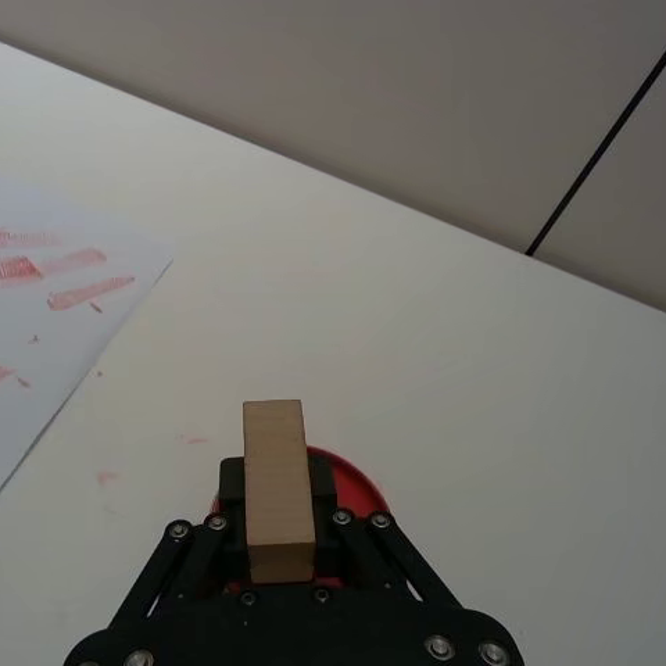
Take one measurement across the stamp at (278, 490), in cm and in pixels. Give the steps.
True size ≈ 1.7 cm
Edges: (244, 492), (309, 490)
Size in pixels = √((309 - 244)² + (492 - 490)²) = 65 px
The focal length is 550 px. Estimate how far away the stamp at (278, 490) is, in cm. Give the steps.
Depth = focal length · true size / size in pixels = 550 · 1.7 / 65 = 14.4 cm
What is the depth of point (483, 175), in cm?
36.4
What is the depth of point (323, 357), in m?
0.27
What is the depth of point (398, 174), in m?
0.38
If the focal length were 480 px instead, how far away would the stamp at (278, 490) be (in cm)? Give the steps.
Depth = focal length · true size / size in pixels = 480 · 1.7 / 65 = 12.6 cm
